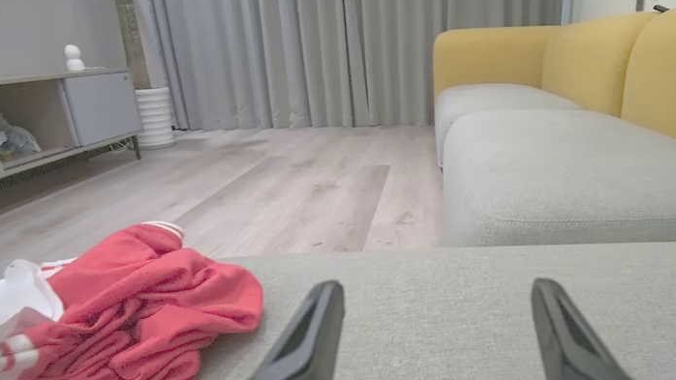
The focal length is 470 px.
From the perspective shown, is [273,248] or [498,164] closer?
[498,164]

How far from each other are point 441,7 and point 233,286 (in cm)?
359.4

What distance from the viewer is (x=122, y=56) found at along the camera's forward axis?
3510mm

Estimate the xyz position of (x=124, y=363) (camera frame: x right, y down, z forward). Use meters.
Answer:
(-0.118, 0.097, 0.279)

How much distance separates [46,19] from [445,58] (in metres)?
2.184

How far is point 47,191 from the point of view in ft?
8.028

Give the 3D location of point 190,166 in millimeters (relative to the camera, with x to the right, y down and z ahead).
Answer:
(-773, -112, 2785)

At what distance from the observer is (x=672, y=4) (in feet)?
5.734

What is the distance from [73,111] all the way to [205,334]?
2546 millimetres

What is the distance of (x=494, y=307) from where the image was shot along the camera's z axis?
325 millimetres

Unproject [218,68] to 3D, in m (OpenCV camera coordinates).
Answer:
(-0.864, -0.897, 3.940)

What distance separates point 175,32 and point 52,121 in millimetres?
1613

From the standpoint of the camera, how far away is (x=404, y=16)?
3622mm

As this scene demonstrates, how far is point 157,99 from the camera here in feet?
10.786

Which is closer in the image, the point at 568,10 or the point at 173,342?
the point at 173,342

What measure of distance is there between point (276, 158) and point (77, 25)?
1.396m

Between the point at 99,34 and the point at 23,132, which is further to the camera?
the point at 99,34

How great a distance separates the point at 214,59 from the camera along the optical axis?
12.900 ft

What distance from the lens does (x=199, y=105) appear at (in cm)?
403.4

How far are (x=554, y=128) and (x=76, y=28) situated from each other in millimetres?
2943

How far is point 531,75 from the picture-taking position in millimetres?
2715

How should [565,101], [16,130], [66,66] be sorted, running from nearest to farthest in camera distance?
[565,101] < [16,130] < [66,66]

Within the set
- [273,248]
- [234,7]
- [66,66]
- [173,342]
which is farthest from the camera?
[234,7]
